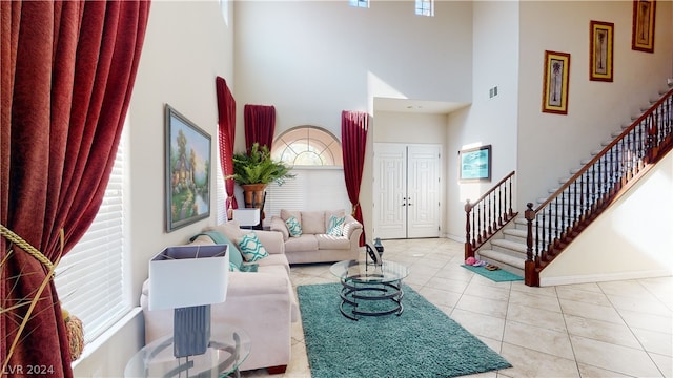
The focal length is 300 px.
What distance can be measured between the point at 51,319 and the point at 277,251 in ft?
9.43

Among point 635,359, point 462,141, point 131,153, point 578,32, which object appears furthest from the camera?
point 462,141

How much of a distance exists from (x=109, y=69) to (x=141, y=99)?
77cm

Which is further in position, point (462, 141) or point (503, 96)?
point (462, 141)

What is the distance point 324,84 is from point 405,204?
10.5 ft

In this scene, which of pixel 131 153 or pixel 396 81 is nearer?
pixel 131 153

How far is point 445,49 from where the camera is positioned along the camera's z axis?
234 inches

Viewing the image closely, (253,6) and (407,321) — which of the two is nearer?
(407,321)

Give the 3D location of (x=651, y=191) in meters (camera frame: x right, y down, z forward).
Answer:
(4.10, 0.03, 3.90)

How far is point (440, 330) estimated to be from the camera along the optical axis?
8.39 ft

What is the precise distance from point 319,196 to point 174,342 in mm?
4279

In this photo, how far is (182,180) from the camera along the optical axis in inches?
102

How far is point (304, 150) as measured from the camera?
5.73m

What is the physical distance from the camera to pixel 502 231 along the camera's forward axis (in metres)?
4.97

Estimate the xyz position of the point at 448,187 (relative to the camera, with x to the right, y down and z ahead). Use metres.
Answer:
(2.60, -0.04, 6.95)

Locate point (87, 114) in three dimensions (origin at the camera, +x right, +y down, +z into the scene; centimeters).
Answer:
(-88, -26, 107)

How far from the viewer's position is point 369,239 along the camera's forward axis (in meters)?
5.78

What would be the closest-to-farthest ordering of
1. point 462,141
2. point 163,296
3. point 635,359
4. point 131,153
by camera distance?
point 163,296 → point 131,153 → point 635,359 → point 462,141

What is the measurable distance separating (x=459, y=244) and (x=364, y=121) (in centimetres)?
322

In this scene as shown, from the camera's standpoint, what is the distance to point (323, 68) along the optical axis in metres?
5.56

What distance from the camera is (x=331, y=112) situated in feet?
18.3

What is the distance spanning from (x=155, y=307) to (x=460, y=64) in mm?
6435

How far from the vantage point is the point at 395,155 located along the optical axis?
6816 mm
